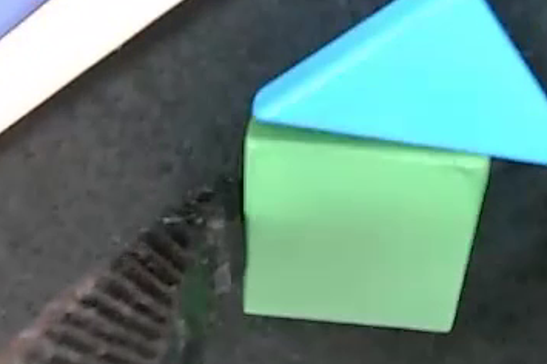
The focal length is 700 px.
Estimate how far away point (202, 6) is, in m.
0.102
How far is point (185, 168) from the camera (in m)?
0.118
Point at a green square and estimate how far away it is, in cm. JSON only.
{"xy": [361, 224], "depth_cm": 11.4}
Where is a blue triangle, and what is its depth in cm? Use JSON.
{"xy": [430, 73], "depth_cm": 9.8}
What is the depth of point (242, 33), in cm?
10.3
